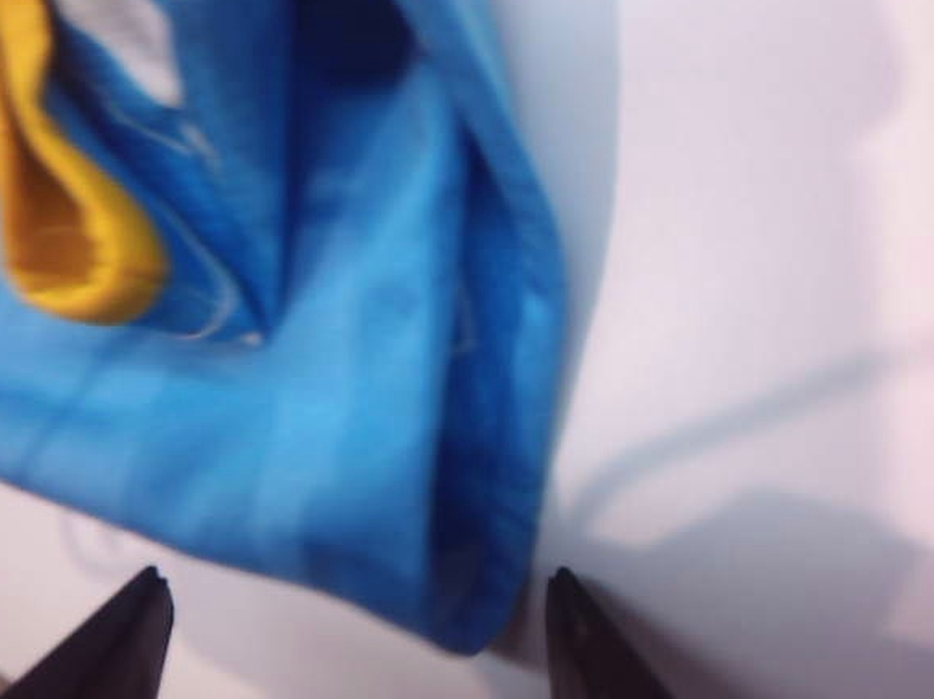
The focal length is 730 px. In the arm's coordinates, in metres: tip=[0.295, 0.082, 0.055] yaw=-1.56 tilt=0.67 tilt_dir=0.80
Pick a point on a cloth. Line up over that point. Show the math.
Cloth: at (311, 119)
Spot straight below the gripper: (426, 549)
Gap right in the image ≈ -0.026 m
Gap up in the image ≈ 0.066 m
Image right, in the arm's axes = (cos(yaw), sin(yaw)) = (cos(-1.56), sin(-1.56)) = (0.011, -1.000)
Image up, in the arm's axes = (-sin(yaw), cos(yaw)) = (1.000, 0.011)
Move = gap right * image right + gap up * image up = -0.026 * (0.011, -1.000) + 0.066 * (1.000, 0.011) = (0.066, 0.027) m
Goal = tip + move = (0.295, 0.082) + (0.066, 0.027) = (0.361, 0.109) m
Distance to move = sqrt(0.066^2 + 0.027^2) = 0.071 m
Lined up before moving (within 0.02 m)? 0.071 >= 0.02, so no
